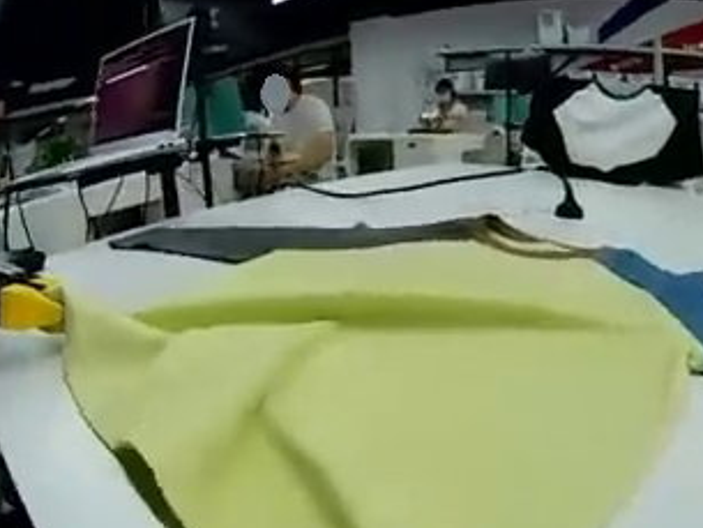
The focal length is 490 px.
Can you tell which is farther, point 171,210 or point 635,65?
point 635,65

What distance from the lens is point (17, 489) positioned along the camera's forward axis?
151 millimetres

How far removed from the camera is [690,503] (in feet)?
0.389

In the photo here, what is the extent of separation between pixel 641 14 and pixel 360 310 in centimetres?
572.6

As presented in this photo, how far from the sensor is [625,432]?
16.0 cm

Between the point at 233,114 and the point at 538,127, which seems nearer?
the point at 538,127

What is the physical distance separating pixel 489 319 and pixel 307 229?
1.061 feet

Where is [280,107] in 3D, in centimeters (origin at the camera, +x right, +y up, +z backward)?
(-38.8, 85.6, -253.0)

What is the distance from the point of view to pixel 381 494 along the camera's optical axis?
140 millimetres

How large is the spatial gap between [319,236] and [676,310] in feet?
1.133

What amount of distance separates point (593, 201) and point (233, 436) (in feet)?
2.231

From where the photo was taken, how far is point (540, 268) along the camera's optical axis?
0.352m

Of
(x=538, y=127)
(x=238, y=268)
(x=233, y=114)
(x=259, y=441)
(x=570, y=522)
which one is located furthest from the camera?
(x=233, y=114)

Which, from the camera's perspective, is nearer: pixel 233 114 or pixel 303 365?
pixel 303 365

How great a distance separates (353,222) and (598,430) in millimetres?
433

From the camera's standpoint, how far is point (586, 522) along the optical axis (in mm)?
122

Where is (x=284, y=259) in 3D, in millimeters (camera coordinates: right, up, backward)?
(-55, 4, -400)

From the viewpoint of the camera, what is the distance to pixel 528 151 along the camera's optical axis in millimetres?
1185

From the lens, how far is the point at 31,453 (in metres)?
0.174

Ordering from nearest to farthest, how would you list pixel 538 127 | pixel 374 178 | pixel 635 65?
1. pixel 374 178
2. pixel 538 127
3. pixel 635 65

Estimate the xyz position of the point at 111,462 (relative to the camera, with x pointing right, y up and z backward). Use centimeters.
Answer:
(-9.9, -7.7, -16.9)

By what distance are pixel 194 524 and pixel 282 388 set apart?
79 mm

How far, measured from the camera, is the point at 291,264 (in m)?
0.388
